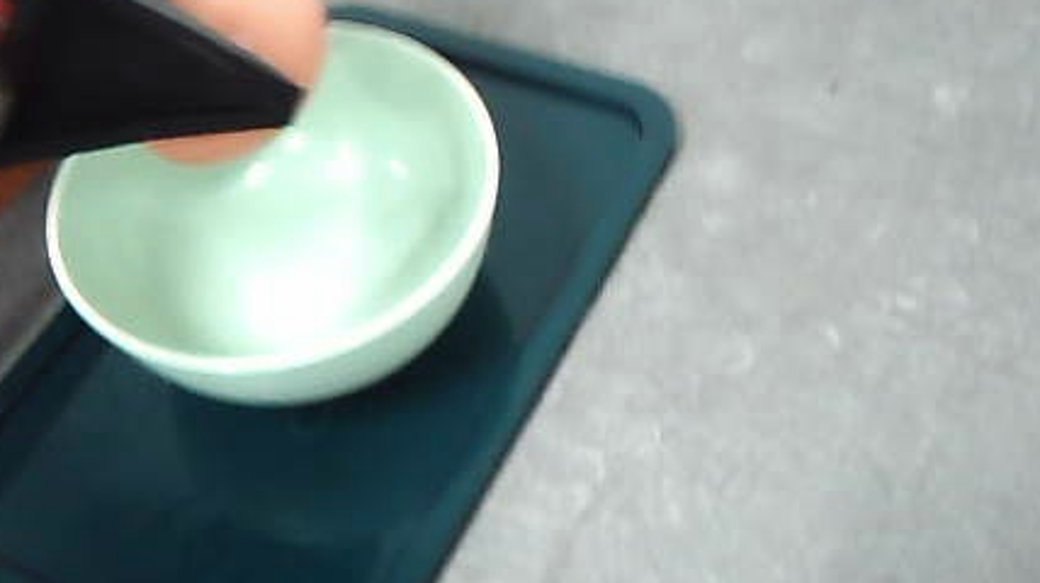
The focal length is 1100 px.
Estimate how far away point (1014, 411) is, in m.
0.335
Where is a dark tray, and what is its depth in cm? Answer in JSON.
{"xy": [195, 540], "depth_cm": 33.4}
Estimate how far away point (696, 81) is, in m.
0.414
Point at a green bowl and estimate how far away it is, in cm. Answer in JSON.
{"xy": [287, 273], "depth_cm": 37.4}
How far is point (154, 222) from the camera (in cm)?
35.5
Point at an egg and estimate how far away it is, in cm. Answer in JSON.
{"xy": [261, 6], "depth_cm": 27.4}
